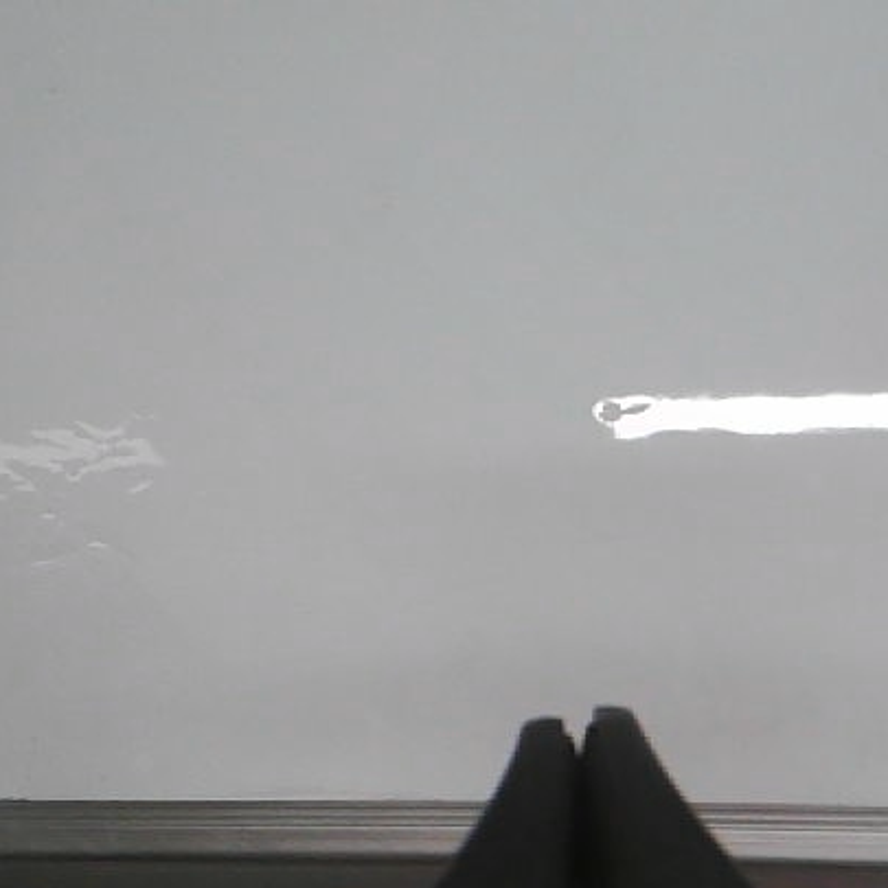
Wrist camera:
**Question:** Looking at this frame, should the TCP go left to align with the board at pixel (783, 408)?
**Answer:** no

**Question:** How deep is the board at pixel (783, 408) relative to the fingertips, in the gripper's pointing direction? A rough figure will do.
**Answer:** 23 centimeters

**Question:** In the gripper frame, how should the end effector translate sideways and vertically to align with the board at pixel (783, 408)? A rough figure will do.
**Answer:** 7 centimeters to the right, 2 centimeters down

